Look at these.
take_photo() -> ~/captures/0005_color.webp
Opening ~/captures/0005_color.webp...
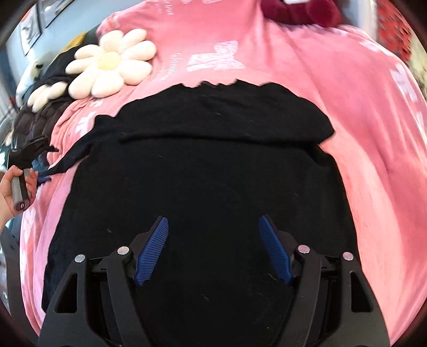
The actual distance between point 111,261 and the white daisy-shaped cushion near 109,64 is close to 91 cm.
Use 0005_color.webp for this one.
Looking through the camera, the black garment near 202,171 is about 18 cm away.
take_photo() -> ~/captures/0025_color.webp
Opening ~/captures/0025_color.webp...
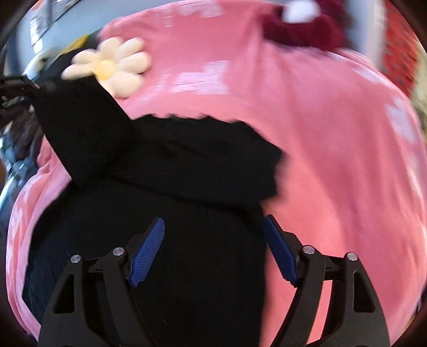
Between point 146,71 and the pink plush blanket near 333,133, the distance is 85 cm.
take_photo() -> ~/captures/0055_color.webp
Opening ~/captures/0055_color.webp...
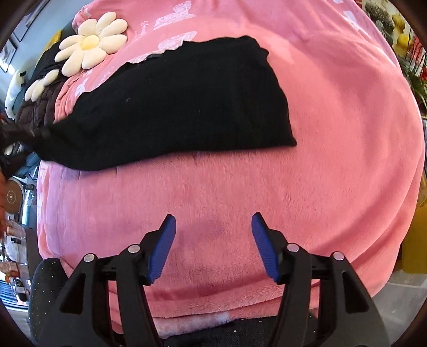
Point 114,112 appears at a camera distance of 20 cm.
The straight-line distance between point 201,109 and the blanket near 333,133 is 16 cm.
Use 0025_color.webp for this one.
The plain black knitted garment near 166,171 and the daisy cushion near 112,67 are 82 cm apart.
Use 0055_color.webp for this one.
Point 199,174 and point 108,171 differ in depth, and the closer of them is point 199,174.
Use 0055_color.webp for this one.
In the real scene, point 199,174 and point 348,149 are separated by 17 cm, point to point.
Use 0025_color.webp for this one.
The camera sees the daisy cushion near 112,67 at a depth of 61 cm.
